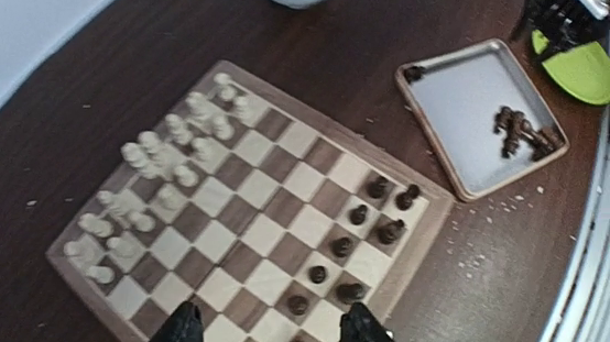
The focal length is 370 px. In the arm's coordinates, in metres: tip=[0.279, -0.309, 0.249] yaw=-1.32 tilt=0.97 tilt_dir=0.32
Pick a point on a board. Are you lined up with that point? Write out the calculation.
Board: at (433, 233)
Where the gripper would land if lowered vertically: (295, 327)
Gap right in the image ~ 0.124 m
Gap up in the image ~ 0.074 m
Image right, in the arm's axes = (cos(yaw), sin(yaw)) = (cos(-1.32), sin(-1.32)) = (0.248, -0.969)
Image up, in the arm's axes = (-sin(yaw), cos(yaw)) = (0.969, 0.248)
Move = gap right * image right + gap up * image up = 0.124 * (0.248, -0.969) + 0.074 * (0.969, 0.248) = (0.102, -0.102) m
Target = tip + move = (0.279, -0.309) + (0.102, -0.102) = (0.381, -0.411) m
Length of the move = sqrt(0.102**2 + (-0.102)**2) = 0.144 m
Lined up (within 0.02 m)? 0.144 >= 0.02, so no
